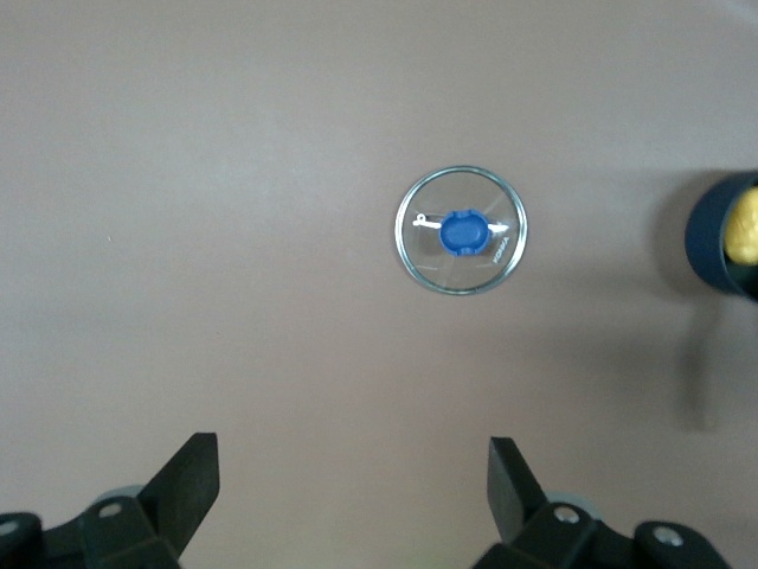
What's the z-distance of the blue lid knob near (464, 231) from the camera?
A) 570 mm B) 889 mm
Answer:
A
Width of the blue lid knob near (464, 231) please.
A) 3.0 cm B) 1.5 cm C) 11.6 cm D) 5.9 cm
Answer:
D
